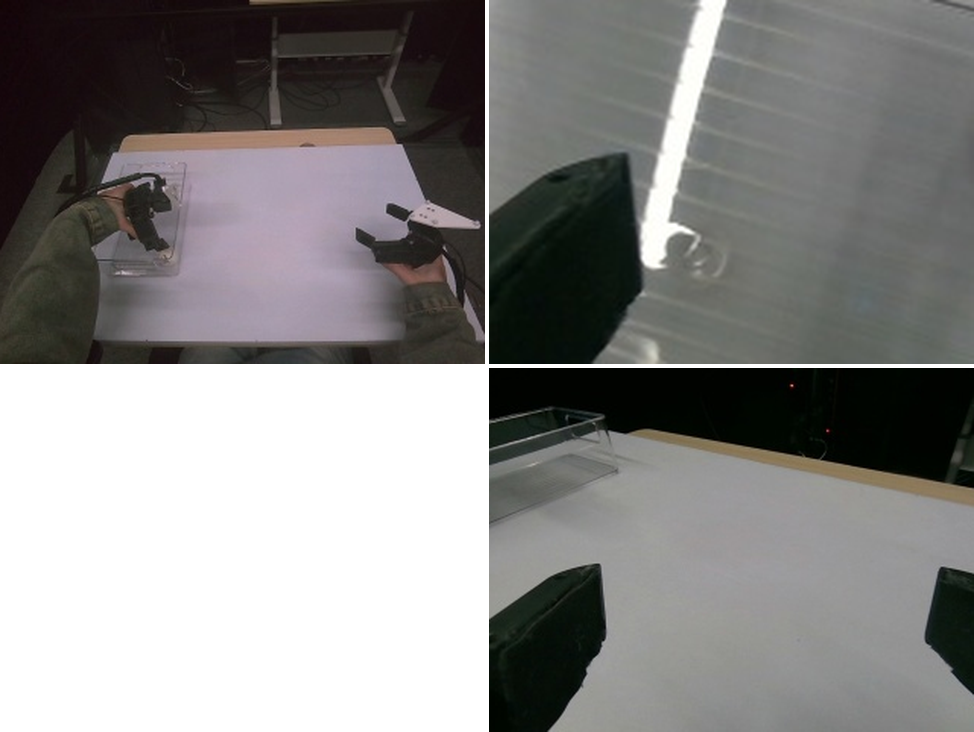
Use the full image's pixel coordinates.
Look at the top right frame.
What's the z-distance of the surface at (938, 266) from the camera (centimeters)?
16.3cm.
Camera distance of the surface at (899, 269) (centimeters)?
16.7cm.
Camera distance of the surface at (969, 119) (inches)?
6.0in.
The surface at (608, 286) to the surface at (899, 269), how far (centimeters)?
10.3cm.
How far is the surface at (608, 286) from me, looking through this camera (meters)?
0.084m.
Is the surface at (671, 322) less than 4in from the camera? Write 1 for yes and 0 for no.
0
